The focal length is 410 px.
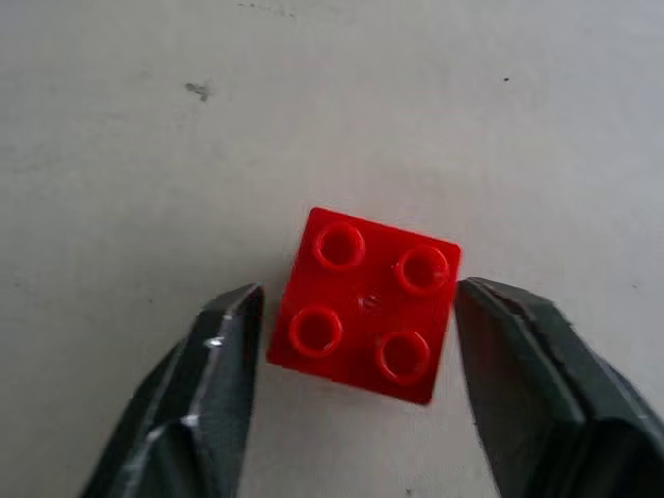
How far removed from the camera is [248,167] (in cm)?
12.0

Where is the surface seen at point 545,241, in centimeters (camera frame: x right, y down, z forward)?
(6.3, -0.2, 11.6)

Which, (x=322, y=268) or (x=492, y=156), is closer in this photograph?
(x=322, y=268)

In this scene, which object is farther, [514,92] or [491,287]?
[514,92]

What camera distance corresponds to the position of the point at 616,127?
0.126m

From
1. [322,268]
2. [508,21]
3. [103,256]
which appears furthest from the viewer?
[508,21]

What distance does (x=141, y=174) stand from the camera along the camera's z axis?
0.119 m

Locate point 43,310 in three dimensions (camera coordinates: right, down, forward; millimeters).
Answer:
(-76, 16, 108)

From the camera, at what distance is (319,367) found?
8.2cm

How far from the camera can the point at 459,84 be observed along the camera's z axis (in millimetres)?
128

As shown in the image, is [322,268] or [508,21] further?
[508,21]

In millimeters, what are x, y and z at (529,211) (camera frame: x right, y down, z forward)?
(59, -11, 118)

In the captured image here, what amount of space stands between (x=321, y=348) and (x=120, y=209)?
74 mm

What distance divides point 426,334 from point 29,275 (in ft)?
0.349

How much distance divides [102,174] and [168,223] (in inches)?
1.03

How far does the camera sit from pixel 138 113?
124 mm

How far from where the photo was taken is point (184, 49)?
0.426ft

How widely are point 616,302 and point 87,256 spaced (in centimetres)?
14.8

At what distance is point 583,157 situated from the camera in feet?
0.404

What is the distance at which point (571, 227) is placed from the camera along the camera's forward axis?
0.118 meters

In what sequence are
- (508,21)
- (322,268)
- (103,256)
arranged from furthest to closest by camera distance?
(508,21)
(103,256)
(322,268)

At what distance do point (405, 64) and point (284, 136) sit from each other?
45 millimetres

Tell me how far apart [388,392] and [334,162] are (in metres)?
0.068
